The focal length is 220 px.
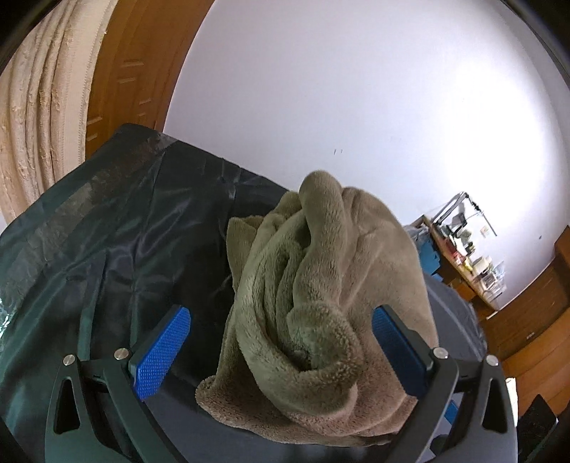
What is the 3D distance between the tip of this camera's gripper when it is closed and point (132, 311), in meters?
0.140

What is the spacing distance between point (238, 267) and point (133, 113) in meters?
1.283

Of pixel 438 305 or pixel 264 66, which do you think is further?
pixel 264 66

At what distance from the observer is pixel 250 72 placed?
108.3 cm

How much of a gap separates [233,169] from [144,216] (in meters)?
0.183

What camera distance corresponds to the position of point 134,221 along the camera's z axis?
0.208 metres

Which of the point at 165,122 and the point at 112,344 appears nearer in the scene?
the point at 112,344

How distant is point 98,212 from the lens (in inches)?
7.41

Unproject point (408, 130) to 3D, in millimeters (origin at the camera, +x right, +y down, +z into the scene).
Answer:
(799, -704, 1128)

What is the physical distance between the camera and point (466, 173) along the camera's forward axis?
1.186 m

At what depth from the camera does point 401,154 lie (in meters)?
1.241

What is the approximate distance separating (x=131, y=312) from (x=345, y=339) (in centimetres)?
17.6

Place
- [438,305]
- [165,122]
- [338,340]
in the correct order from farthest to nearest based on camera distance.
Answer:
[165,122], [438,305], [338,340]

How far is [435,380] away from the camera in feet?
0.152

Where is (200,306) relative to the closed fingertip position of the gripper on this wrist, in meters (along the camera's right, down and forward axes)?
(-0.079, 0.028, 0.061)

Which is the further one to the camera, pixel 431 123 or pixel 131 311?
pixel 431 123

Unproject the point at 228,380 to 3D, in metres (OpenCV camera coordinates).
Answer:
(-0.035, 0.089, 0.116)

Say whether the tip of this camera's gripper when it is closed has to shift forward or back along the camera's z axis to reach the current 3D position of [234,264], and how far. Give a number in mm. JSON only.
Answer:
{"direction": "forward", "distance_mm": 85}

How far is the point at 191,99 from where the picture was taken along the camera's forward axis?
1.225 meters

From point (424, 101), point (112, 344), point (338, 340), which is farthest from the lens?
point (424, 101)

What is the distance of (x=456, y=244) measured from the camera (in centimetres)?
132.1

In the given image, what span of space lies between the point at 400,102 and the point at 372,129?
27.3cm

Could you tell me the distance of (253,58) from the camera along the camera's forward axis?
3.343 feet

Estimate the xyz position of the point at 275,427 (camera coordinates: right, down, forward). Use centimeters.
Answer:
(-0.5, 11.6, 10.1)

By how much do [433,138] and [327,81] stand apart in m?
0.790

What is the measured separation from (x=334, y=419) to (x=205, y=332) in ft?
0.443

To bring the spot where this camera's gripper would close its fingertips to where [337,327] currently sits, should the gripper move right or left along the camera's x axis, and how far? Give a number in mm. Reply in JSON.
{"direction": "right", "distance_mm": 25}
